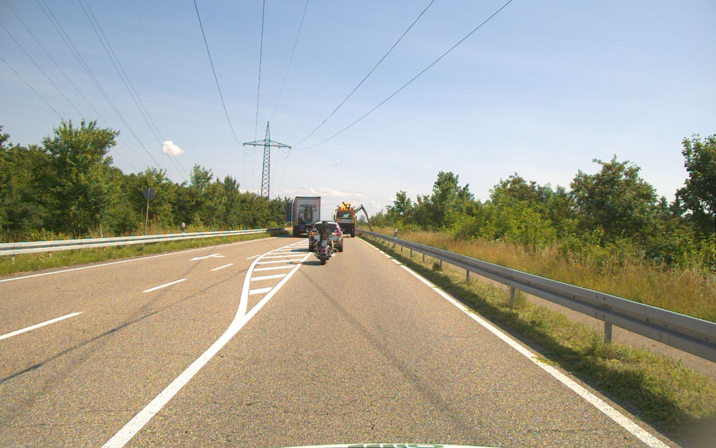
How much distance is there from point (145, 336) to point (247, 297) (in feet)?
14.0

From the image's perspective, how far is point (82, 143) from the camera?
2969 cm

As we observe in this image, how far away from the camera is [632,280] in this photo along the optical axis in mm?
12880

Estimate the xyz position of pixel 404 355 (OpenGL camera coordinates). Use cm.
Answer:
(48, -153, -718)

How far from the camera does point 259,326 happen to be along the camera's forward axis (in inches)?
351

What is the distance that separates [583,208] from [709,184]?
11997 millimetres

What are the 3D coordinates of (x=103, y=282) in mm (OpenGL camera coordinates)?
(-6343, -1428, -14658)

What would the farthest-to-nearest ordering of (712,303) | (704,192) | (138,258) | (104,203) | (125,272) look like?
1. (104,203)
2. (704,192)
3. (138,258)
4. (125,272)
5. (712,303)

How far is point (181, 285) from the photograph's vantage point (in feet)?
46.6

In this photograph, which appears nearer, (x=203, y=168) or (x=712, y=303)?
(x=712, y=303)

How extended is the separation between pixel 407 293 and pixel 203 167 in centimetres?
4469

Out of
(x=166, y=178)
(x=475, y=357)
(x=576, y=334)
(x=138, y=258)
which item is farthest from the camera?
(x=166, y=178)

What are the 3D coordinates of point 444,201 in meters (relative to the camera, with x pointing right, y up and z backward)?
(8.65, 1.92, -64.89)

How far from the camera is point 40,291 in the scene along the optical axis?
1266 cm

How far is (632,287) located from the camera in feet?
42.0

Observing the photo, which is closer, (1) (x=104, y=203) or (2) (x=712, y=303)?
(2) (x=712, y=303)

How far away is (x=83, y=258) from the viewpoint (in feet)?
65.7

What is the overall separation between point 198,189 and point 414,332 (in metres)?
47.3

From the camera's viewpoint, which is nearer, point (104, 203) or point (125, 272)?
point (125, 272)

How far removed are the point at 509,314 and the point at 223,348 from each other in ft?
15.9

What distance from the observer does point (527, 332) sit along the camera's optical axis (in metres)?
8.68

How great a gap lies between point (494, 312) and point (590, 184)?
30.1m

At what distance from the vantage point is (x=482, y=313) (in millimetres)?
10630
